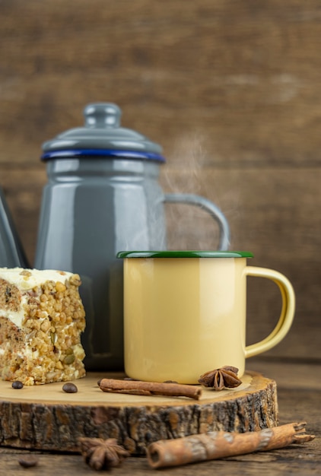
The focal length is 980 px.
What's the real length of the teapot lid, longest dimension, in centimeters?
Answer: 8.8
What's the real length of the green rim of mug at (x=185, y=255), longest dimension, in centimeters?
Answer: 8.9
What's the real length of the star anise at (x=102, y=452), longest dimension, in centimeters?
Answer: 2.8
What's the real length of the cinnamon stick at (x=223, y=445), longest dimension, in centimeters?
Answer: 10.0
